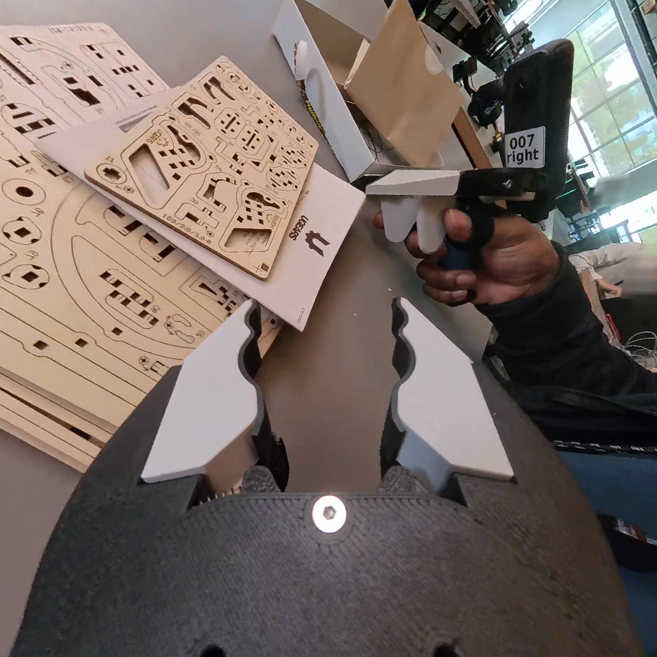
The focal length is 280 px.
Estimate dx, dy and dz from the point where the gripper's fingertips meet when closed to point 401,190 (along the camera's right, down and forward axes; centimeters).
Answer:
(5.0, -7.9, 3.7)

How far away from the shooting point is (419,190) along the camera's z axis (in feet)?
0.625

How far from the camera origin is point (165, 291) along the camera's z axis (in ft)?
0.439

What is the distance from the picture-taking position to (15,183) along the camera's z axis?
0.110 meters

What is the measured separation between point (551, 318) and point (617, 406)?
0.326 feet

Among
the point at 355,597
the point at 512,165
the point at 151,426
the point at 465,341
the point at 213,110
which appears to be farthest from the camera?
the point at 465,341

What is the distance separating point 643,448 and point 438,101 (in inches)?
15.96

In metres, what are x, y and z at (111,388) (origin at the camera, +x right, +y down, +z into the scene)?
(-0.087, 0.024, 0.111)

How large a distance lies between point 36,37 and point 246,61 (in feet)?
0.508

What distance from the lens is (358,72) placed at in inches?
10.98

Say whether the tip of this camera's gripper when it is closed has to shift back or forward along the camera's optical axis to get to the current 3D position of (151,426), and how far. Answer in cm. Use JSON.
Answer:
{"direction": "back", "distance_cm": 8.2}

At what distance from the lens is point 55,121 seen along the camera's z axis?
0.403 ft

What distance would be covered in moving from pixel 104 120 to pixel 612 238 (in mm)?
3249

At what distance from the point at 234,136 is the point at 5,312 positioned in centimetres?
15.8

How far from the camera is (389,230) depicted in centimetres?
26.5

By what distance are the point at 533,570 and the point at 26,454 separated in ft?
0.491

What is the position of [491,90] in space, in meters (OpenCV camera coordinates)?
(0.414, -0.605, 0.699)

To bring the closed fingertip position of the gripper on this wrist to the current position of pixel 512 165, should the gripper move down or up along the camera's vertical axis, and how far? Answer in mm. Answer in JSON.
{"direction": "up", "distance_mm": 132}

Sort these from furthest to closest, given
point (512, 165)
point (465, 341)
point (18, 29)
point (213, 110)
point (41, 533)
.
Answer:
1. point (465, 341)
2. point (512, 165)
3. point (213, 110)
4. point (18, 29)
5. point (41, 533)

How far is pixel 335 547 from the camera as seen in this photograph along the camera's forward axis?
0.152 feet

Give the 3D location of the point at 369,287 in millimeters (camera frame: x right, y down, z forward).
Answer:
(37, -37, 250)

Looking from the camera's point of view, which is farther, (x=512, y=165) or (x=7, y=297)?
(x=512, y=165)

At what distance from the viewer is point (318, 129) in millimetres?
272

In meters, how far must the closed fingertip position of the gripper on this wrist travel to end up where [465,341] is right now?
0.248

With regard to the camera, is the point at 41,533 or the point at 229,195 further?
the point at 229,195

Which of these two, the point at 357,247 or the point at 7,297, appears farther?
the point at 357,247

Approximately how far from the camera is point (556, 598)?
4.1cm
